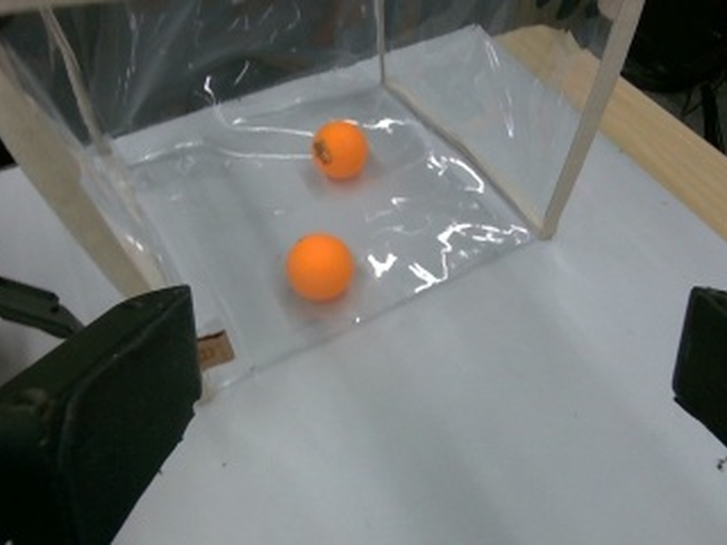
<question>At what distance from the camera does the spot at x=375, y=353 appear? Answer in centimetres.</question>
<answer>roughly 29.1 centimetres</answer>
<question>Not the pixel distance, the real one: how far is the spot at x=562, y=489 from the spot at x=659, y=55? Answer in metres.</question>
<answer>roughly 1.510 metres</answer>
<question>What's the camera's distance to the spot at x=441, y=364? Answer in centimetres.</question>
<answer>roughly 28.5 centimetres</answer>
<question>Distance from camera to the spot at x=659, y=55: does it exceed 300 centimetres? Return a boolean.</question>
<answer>false</answer>
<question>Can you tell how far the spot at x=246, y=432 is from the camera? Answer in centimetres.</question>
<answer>roughly 26.9 centimetres</answer>
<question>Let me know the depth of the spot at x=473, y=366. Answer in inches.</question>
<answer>roughly 11.1 inches</answer>
